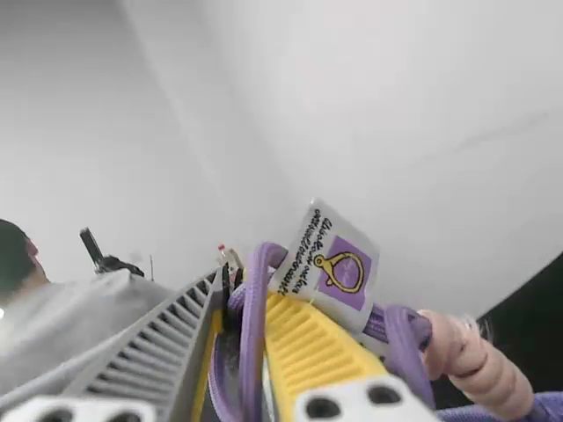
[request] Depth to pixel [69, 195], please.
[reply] 1.547m
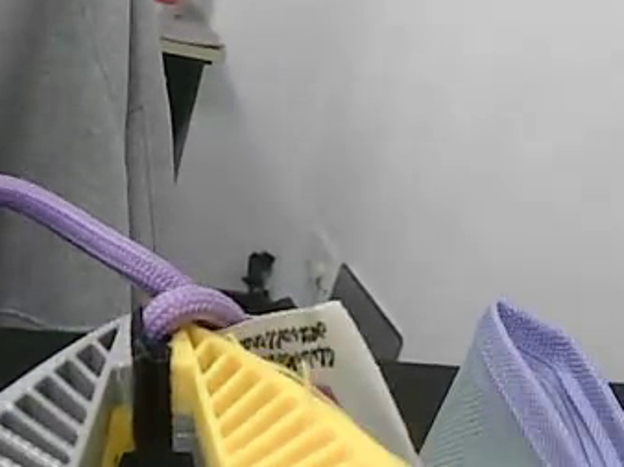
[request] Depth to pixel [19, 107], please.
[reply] 0.612m
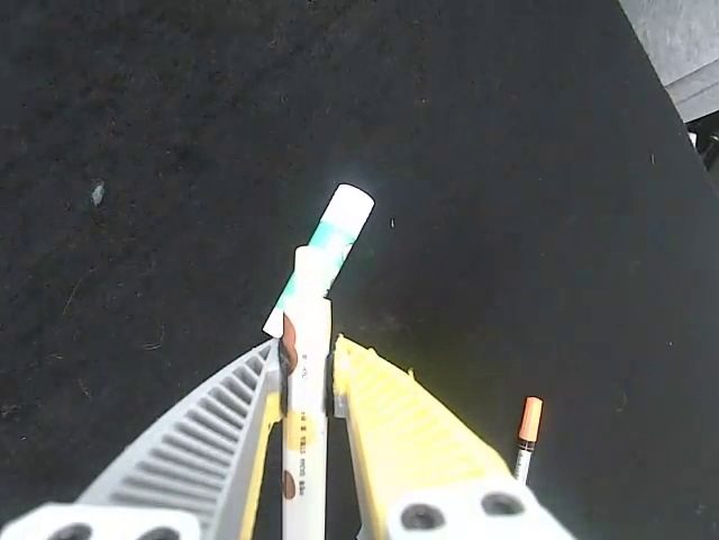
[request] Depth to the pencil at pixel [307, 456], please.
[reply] 0.135m
